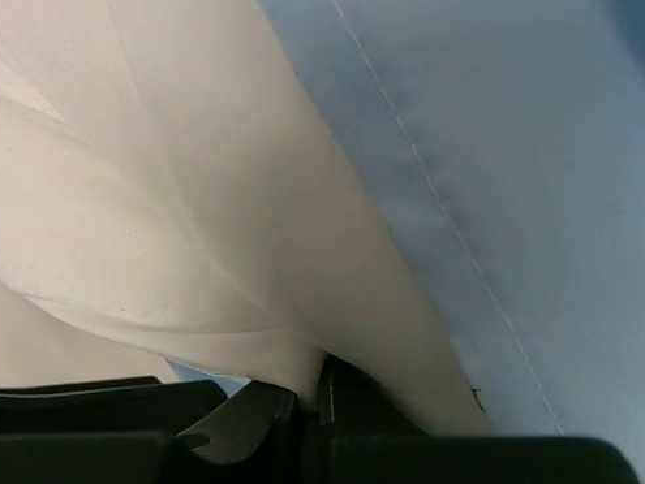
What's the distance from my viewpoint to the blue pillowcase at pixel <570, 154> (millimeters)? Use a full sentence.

Relative to the camera, the blue pillowcase at pixel <570, 154> sits at a depth of 105 millimeters.

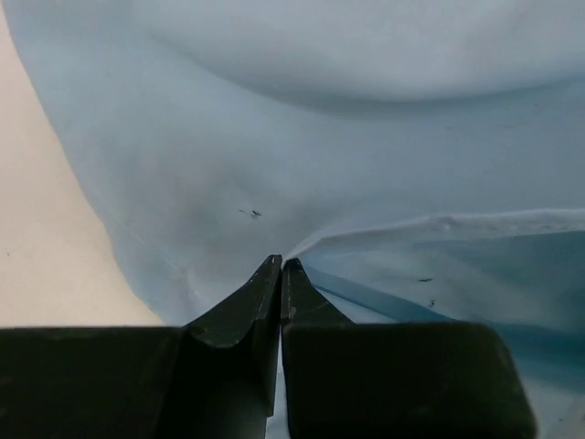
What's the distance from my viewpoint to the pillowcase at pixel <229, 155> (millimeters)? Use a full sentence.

Relative to the camera, the pillowcase at pixel <229, 155> sits at a depth of 193 millimeters.

